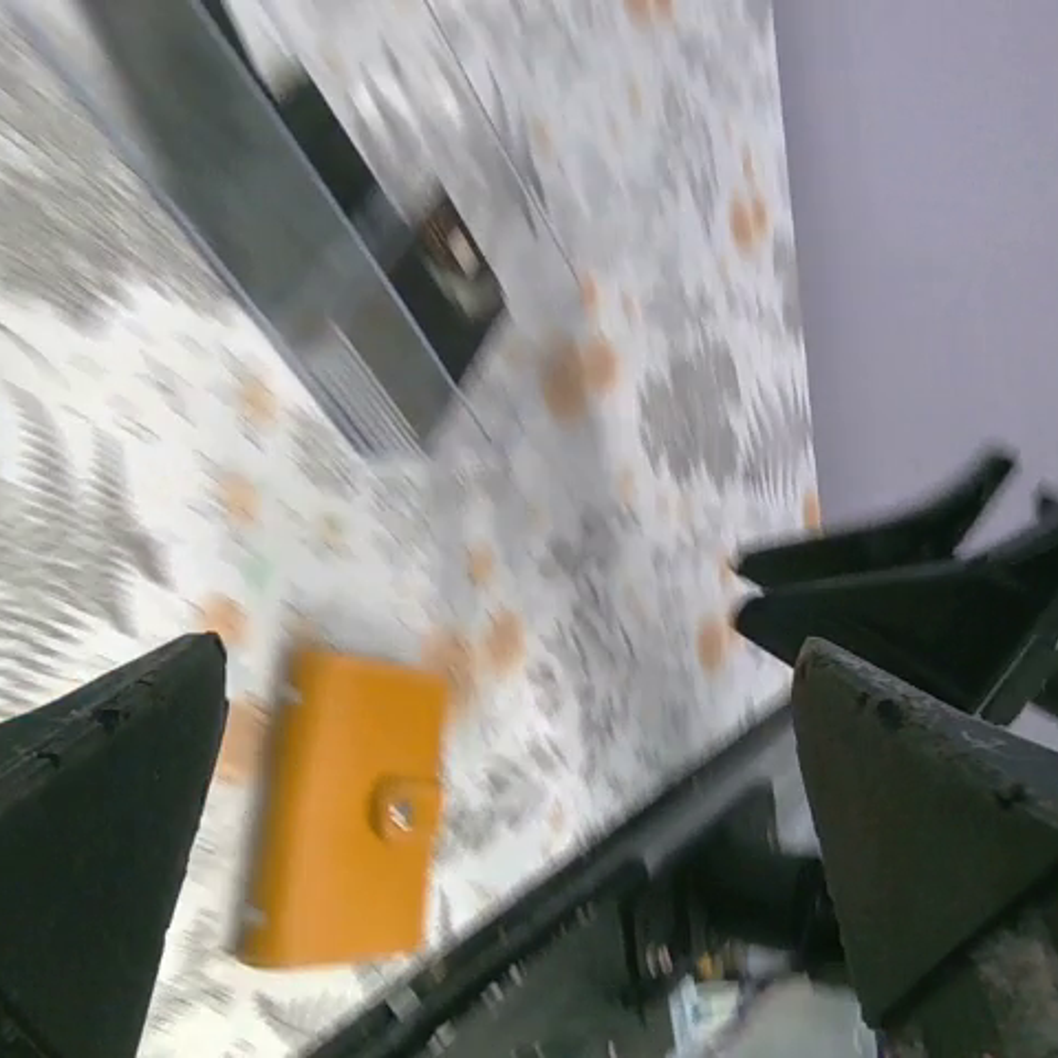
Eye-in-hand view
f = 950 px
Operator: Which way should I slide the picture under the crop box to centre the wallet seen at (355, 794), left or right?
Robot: right
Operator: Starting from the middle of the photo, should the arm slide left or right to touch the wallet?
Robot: left
